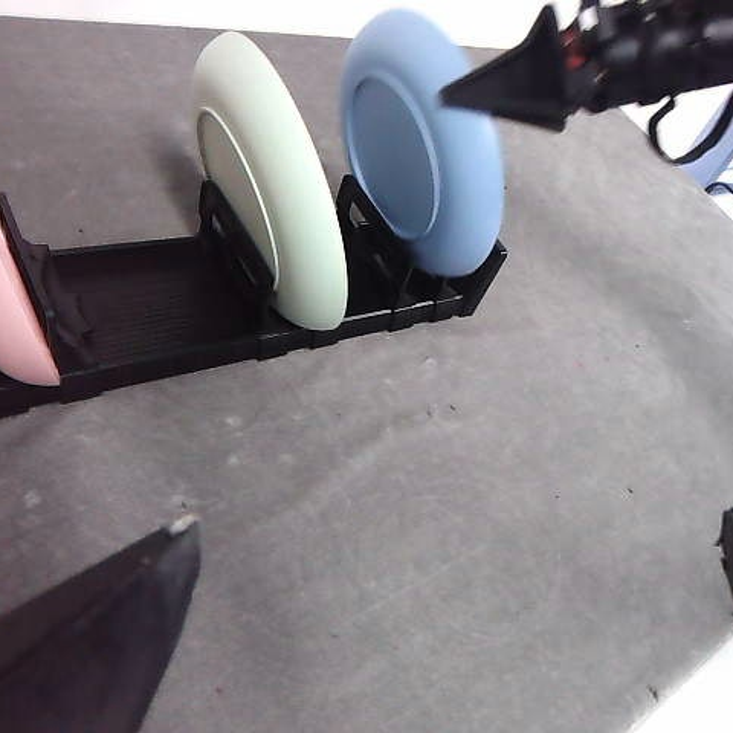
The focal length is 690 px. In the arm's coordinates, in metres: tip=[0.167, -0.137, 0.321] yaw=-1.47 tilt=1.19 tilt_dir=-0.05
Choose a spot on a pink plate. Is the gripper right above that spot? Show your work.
Pink plate: pixel (0, 321)
Where the gripper would land: below the image
Offset right in the image ≈ -0.165 m
Offset up in the image ≈ 0.178 m
Image right, in the arm's axes = (cos(yaw), sin(yaw)) = (cos(-1.47), sin(-1.47)) = (0.101, -0.995)
Image up, in the arm's axes = (-sin(yaw), cos(yaw)) = (0.995, 0.101)
Move = offset right × image right + offset up × image up = -0.165 × (0.101, -0.995) + 0.178 × (0.995, 0.101) = (0.160, 0.182) m
New position = tip + move = (0.167, -0.137) + (0.160, 0.182) = (0.327, 0.045) m
Length of the move = √(0.160² + 0.182²) = 0.242 m
Lined up (within 0.02 m)? 0.242 ≥ 0.02, so no
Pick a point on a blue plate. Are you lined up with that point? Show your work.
Blue plate: pixel (425, 159)
Where the gripper would land: below the image
Offset right in the image ≈ 0.016 m
Offset up in the image ≈ 0.356 m
Image right, in the arm's axes = (cos(yaw), sin(yaw)) = (cos(-1.47), sin(-1.47)) = (0.101, -0.995)
Image up, in the arm's axes = (-sin(yaw), cos(yaw)) = (0.995, 0.101)
Move = offset right × image right + offset up × image up = 0.016 × (0.101, -0.995) + 0.356 × (0.995, 0.101) = (0.356, 0.020) m
New position = tip + move = (0.167, -0.137) + (0.356, 0.020) = (0.523, -0.117) m
Length of the move = √(0.356² + 0.020²) = 0.357 m
Lined up (within 0.02 m)? 0.357 ≥ 0.02, so no
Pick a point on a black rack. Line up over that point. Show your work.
Black rack: pixel (133, 312)
Where the gripper would land: below the image
Offset right in the image ≈ -0.145 m
Offset up in the image ≈ 0.312 m
Image right, in the arm's axes = (cos(yaw), sin(yaw)) = (cos(-1.47), sin(-1.47)) = (0.101, -0.995)
Image up, in the arm's axes = (-sin(yaw), cos(yaw)) = (0.995, 0.101)
Move = offset right × image right + offset up × image up = -0.145 × (0.101, -0.995) + 0.312 × (0.995, 0.101) = (0.296, 0.176) m
New position = tip + move = (0.167, -0.137) + (0.296, 0.176) = (0.463, 0.039) m
Length of the move = √(0.296² + 0.176²) = 0.344 m
Lined up before the move (within 0.02 m)? 0.344 ≥ 0.02, so no
